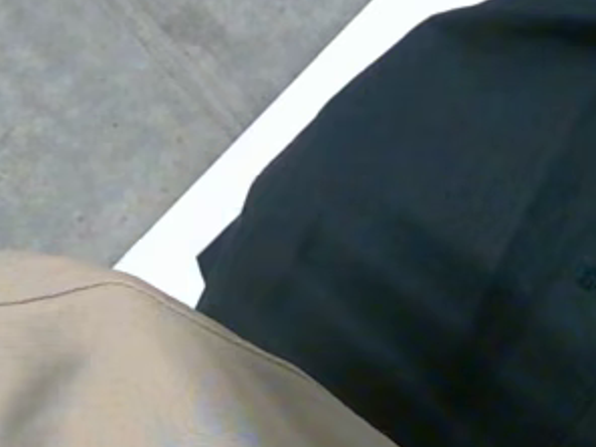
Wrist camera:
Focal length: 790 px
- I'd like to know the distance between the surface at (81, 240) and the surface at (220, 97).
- Roughly 17.6 cm.
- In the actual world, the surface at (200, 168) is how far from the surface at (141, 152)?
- Straight line: 5.5 cm.
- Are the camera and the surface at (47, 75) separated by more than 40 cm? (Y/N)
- Y
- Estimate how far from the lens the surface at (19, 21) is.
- 63.9 cm, roughly.
